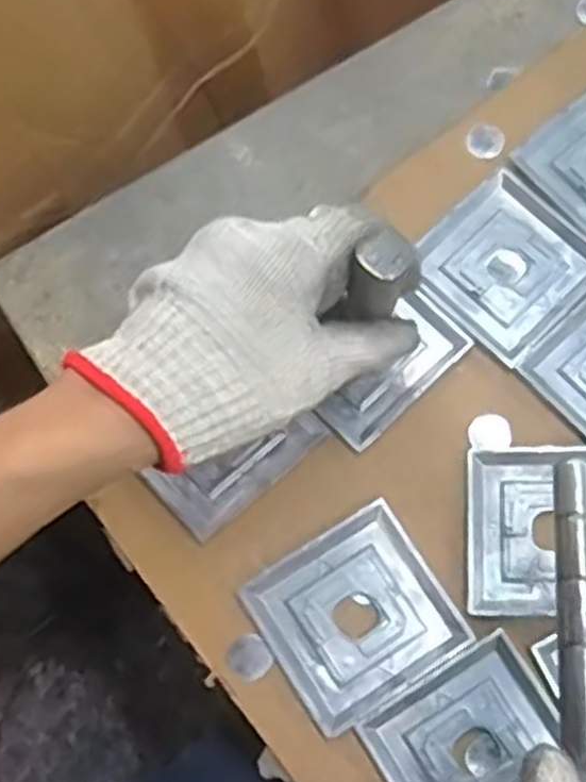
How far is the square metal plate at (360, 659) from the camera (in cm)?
44.0
